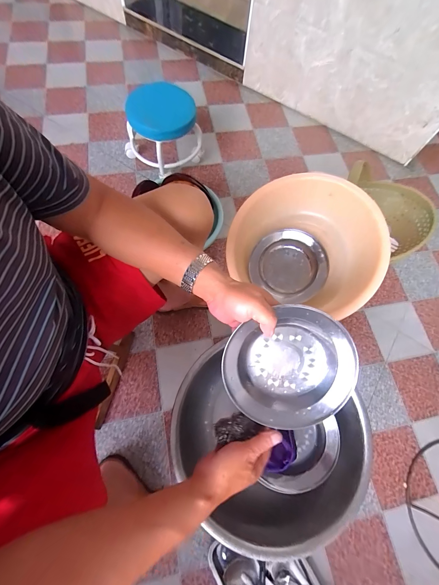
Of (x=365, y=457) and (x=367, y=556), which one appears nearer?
(x=365, y=457)

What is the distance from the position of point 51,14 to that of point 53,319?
2244 millimetres

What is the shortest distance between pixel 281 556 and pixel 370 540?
47.2 centimetres

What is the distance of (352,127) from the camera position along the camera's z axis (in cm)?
112.0

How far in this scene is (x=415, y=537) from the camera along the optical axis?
2.206ft

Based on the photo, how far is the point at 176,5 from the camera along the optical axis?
140.6 centimetres

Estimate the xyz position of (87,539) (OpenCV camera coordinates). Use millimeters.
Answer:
(-139, 260, 264)

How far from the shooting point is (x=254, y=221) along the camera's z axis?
0.660m

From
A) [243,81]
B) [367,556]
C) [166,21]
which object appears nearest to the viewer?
[367,556]

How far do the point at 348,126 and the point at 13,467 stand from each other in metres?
1.532

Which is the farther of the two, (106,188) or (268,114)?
(268,114)

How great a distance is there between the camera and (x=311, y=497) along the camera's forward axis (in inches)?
18.52

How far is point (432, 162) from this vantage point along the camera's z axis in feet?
3.653

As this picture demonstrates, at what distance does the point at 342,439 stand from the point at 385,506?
1.407ft

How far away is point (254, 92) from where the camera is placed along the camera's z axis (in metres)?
1.241

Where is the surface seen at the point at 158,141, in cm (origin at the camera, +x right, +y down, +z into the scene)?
(-21.8, -54.3, 89.7)

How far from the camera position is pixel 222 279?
1.153 feet

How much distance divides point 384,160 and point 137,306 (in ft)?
4.213

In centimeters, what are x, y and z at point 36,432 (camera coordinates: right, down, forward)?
(-27.9, 21.3, 38.1)

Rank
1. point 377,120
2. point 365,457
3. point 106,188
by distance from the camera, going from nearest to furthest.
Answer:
1. point 106,188
2. point 365,457
3. point 377,120

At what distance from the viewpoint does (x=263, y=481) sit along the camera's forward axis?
480 millimetres

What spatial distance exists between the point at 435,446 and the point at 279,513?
605 mm
